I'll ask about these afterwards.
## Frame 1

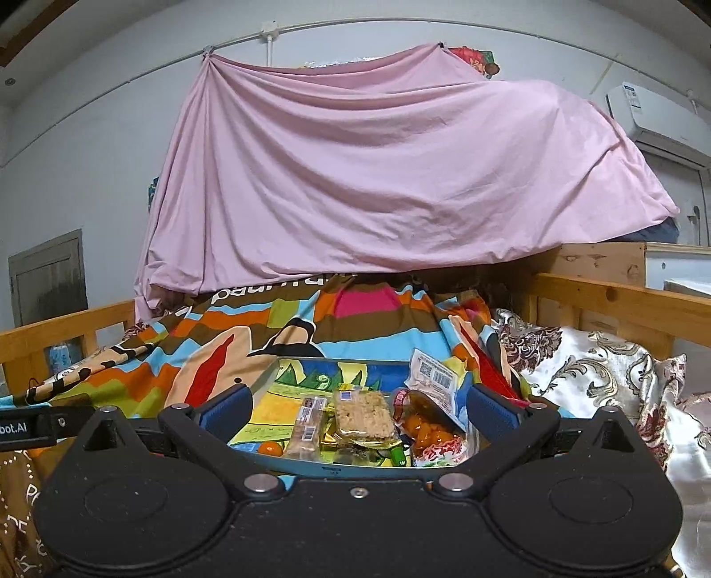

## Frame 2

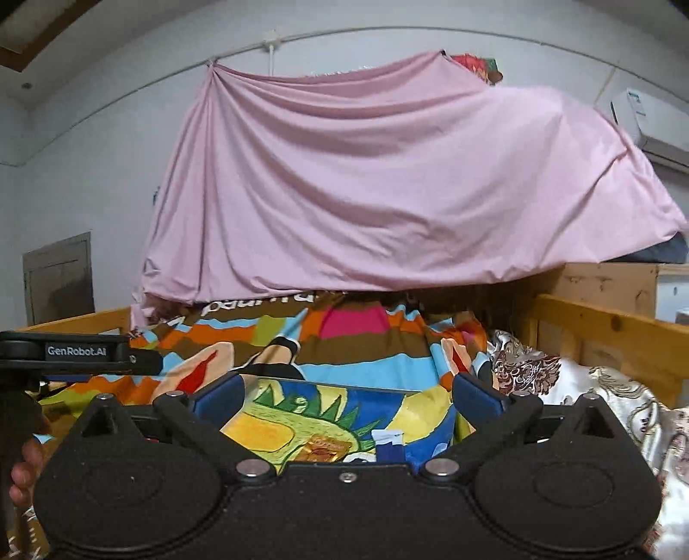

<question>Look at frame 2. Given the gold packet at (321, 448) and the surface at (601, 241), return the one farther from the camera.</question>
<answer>The surface at (601, 241).</answer>
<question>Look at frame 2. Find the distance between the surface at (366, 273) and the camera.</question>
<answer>72.0 centimetres.</answer>
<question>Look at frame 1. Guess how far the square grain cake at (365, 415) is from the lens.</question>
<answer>43.2 centimetres.</answer>
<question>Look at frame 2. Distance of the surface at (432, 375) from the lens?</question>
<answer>54.7 centimetres.</answer>
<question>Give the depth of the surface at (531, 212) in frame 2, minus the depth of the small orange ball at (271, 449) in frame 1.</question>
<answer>19.7 centimetres.</answer>
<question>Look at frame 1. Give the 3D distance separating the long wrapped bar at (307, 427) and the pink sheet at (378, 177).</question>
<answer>61.0 centimetres.</answer>
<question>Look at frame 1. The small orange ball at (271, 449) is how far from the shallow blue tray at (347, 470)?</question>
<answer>10.8 centimetres.</answer>
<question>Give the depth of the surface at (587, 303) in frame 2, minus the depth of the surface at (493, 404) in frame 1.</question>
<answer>34.2 centimetres.</answer>
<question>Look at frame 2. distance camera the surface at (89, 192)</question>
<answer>118.9 centimetres.</answer>
